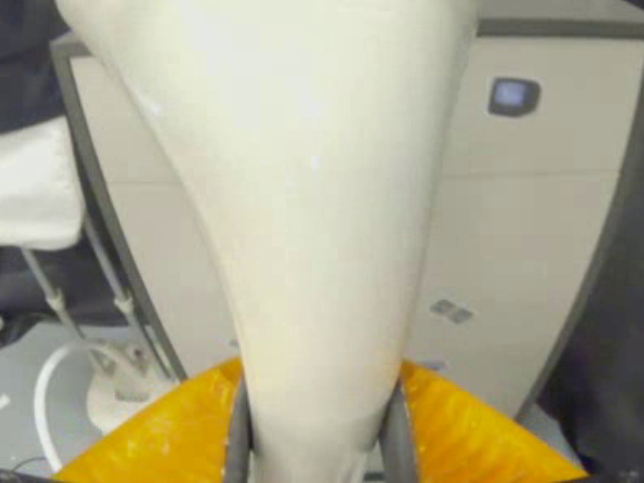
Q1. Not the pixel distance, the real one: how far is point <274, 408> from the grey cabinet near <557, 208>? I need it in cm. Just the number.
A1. 41

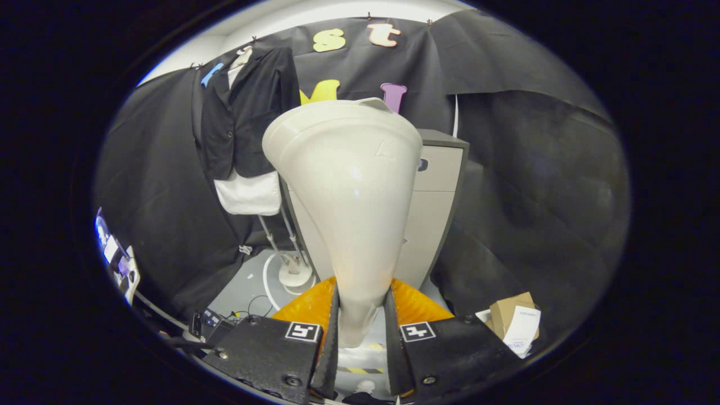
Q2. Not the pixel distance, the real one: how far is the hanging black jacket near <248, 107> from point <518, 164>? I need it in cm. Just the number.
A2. 94

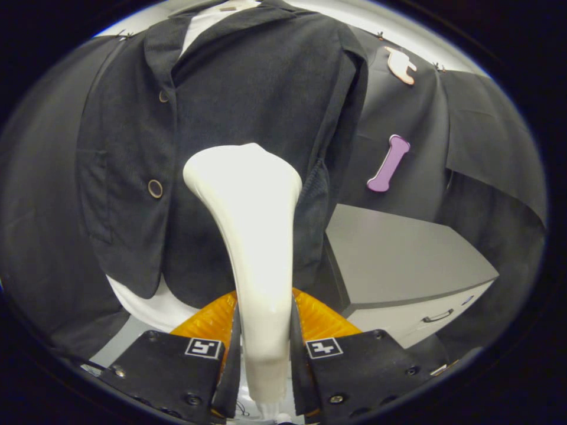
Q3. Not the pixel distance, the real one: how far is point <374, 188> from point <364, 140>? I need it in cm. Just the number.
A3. 20

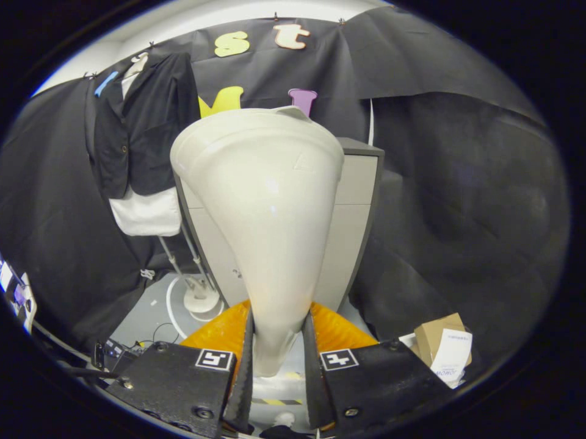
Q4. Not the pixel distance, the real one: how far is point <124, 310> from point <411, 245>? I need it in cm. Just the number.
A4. 188

